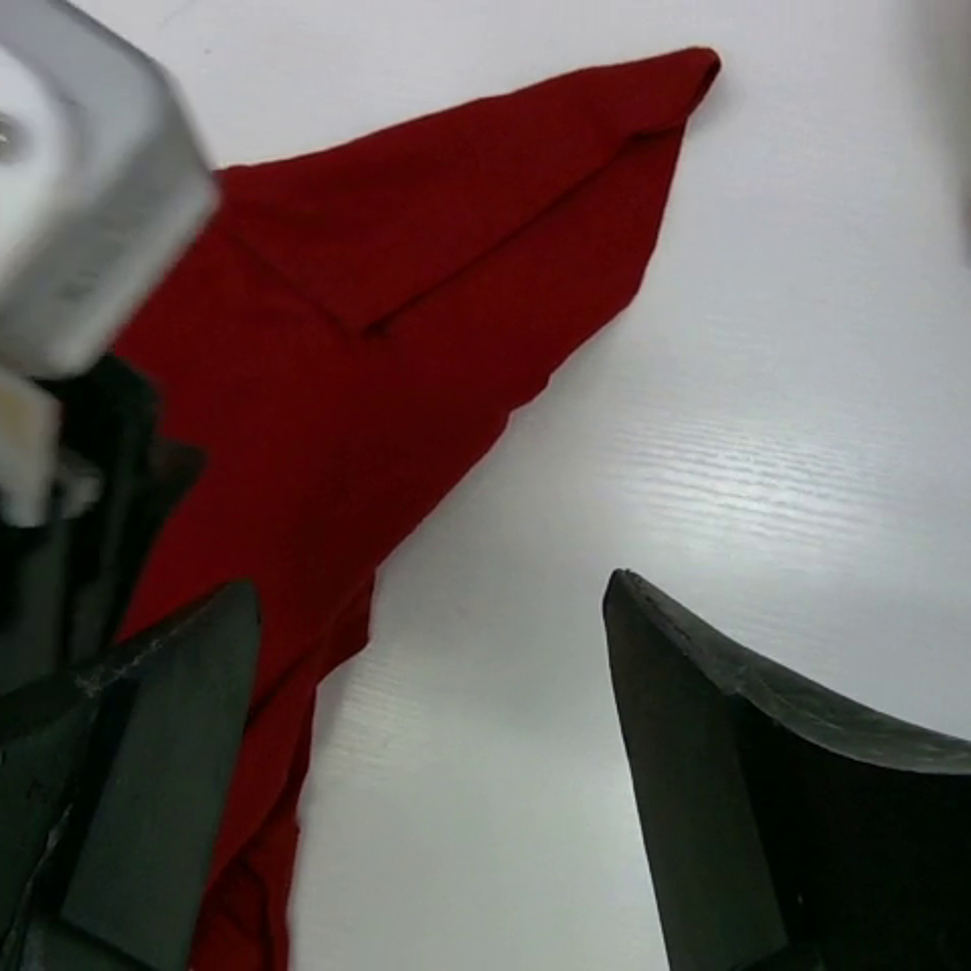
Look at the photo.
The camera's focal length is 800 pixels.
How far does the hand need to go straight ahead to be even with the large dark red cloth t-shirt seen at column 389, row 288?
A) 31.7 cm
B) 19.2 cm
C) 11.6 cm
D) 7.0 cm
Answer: B)
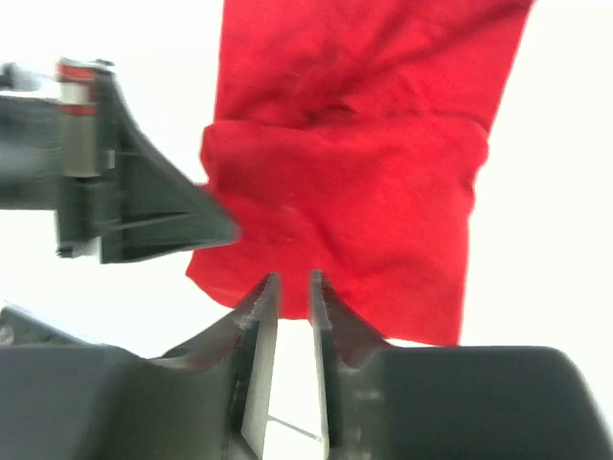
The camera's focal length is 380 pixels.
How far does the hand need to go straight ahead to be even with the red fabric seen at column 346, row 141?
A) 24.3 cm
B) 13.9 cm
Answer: B)
